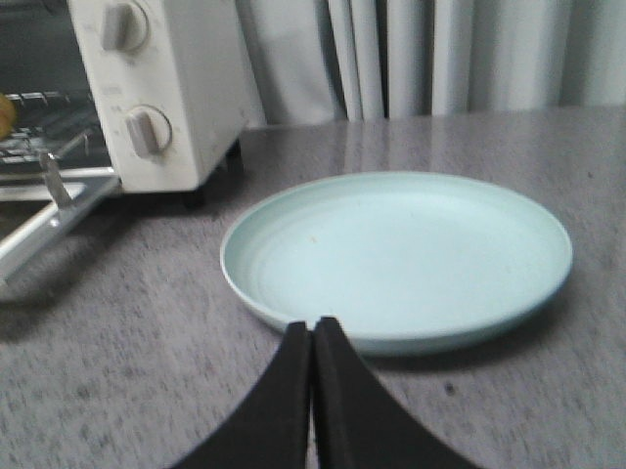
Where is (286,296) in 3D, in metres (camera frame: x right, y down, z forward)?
(-0.018, 0.041, 0.272)

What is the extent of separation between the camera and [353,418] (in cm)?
7.2

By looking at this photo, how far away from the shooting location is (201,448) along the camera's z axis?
0.214 ft

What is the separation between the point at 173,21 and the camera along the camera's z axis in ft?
0.992

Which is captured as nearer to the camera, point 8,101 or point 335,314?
point 335,314

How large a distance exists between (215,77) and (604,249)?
0.984 ft

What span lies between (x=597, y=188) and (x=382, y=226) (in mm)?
178

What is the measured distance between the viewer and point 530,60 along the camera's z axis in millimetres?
535

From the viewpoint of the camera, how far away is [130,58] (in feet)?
0.985

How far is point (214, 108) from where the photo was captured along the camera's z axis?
0.374m

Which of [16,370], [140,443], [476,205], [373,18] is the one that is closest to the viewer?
[140,443]

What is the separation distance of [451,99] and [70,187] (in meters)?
0.403

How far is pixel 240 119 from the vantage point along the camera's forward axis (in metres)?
0.444

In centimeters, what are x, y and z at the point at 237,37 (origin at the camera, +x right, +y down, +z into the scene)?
(-7.3, -17.2, 44.3)

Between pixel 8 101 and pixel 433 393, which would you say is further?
pixel 8 101

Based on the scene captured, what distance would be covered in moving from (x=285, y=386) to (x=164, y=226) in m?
0.313

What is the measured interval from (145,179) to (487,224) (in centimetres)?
23.5

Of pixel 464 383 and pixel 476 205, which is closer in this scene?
pixel 464 383

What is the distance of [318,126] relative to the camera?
560mm

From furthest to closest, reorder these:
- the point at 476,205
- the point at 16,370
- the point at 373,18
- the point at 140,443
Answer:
the point at 373,18 → the point at 476,205 → the point at 16,370 → the point at 140,443

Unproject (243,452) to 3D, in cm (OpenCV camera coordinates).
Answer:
(-1.0, 3.0, 6.4)

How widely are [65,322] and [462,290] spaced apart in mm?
226

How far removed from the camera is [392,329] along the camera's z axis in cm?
23.6
